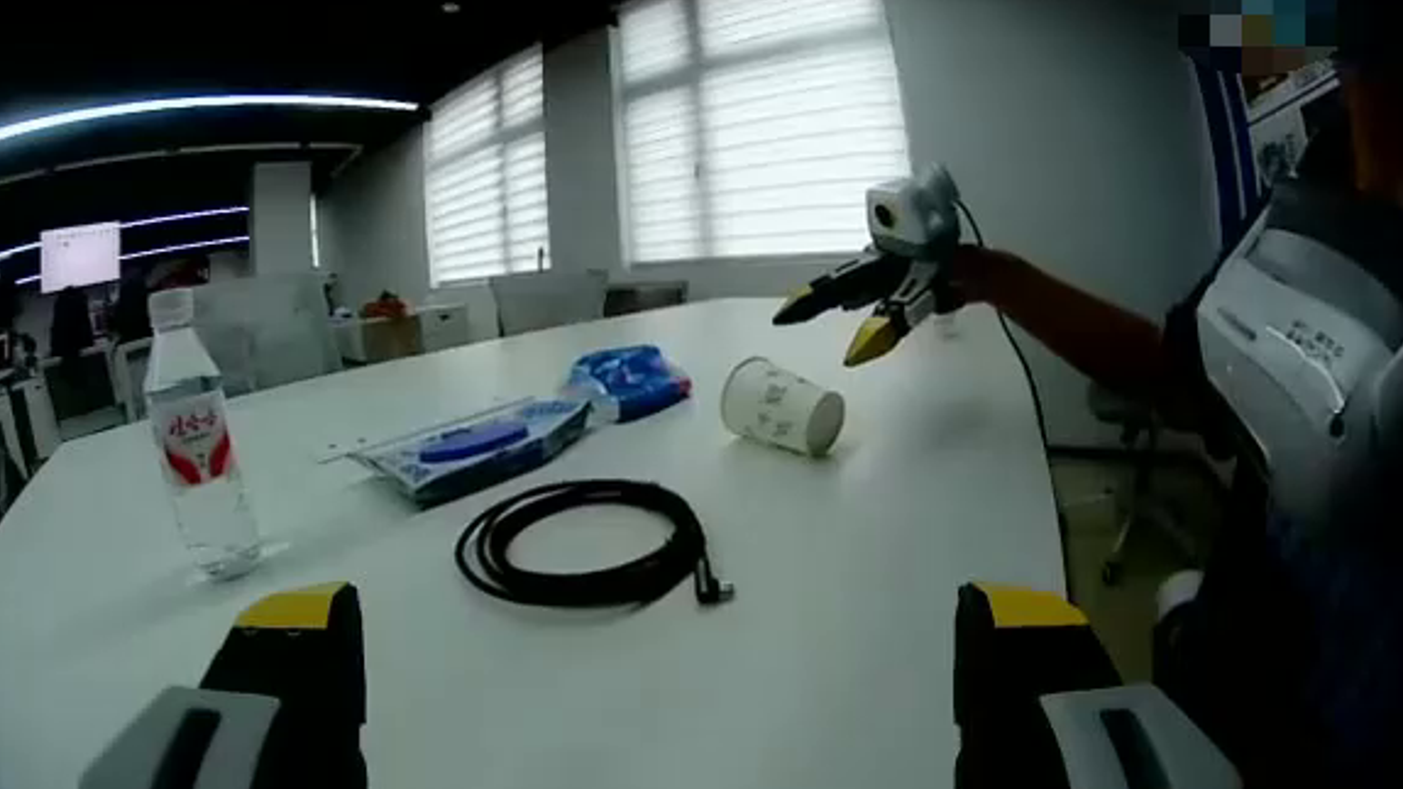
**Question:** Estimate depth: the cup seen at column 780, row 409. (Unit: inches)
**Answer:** That's 15.3 in.

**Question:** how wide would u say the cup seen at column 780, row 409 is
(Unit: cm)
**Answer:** I'd say 5.9 cm.

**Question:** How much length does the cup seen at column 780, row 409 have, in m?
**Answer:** Looks like 0.099 m.

